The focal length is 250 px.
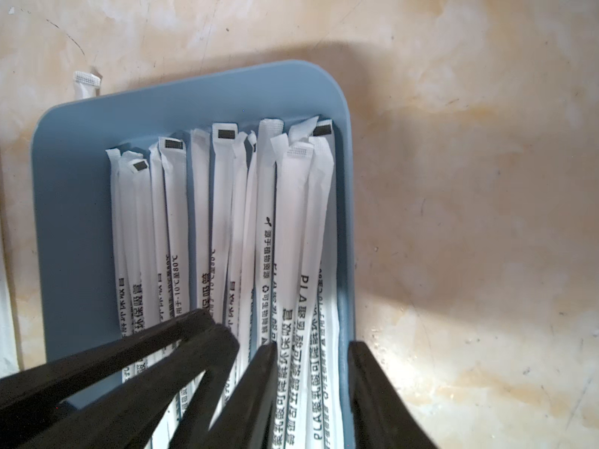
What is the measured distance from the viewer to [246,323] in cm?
15.9

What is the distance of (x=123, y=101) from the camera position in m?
0.143

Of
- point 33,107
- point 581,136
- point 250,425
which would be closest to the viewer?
point 250,425

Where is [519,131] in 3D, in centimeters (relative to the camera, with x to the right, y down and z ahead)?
(11.0, -4.3, 12.1)

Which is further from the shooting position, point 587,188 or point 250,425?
point 587,188

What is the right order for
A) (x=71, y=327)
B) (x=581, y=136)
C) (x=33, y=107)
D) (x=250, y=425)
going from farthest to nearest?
(x=33, y=107) > (x=71, y=327) > (x=581, y=136) > (x=250, y=425)

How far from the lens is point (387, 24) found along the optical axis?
0.443 ft

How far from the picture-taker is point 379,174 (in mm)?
140

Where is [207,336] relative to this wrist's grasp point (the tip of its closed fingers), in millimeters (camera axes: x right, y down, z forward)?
(-45, -2, 20)

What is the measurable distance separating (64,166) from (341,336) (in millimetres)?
200

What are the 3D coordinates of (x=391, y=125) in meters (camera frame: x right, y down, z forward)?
(0.051, -0.051, 0.137)

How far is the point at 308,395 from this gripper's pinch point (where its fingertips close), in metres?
0.069

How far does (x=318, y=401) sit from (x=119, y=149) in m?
0.207

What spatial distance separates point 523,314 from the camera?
0.407 ft

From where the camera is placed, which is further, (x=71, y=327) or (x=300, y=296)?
(x=71, y=327)

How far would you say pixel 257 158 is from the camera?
15.3cm

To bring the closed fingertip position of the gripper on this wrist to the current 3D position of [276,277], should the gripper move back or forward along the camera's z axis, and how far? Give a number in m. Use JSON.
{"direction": "forward", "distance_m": 0.056}

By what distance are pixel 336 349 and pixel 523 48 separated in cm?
17.4

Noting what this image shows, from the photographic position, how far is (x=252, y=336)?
0.524 feet

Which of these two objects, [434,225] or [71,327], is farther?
[71,327]

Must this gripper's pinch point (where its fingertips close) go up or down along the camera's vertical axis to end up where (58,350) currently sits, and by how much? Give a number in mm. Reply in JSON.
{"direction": "down", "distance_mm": 24}

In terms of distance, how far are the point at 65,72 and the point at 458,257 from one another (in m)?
0.305

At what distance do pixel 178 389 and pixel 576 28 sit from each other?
231 millimetres

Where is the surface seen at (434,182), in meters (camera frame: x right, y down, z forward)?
(0.073, -0.021, 0.132)

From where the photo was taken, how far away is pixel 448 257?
0.132 m

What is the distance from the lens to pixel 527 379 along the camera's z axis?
0.125 metres
